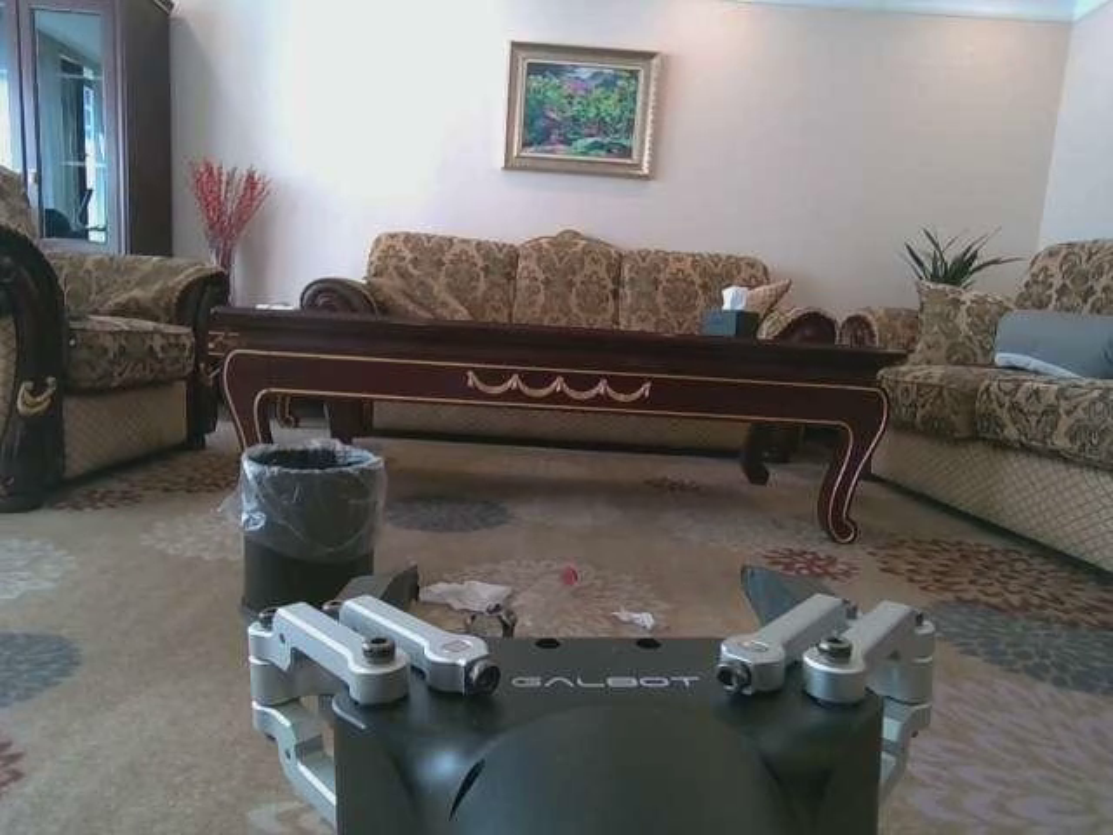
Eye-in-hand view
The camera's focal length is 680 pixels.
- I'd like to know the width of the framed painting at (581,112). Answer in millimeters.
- Approximately 764 mm
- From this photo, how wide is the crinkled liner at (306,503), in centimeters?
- Approximately 23.8 cm
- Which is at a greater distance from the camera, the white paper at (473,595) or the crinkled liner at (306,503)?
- The white paper
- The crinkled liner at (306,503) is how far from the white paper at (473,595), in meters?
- Approximately 0.353 m
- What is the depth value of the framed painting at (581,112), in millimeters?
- Approximately 3595 mm
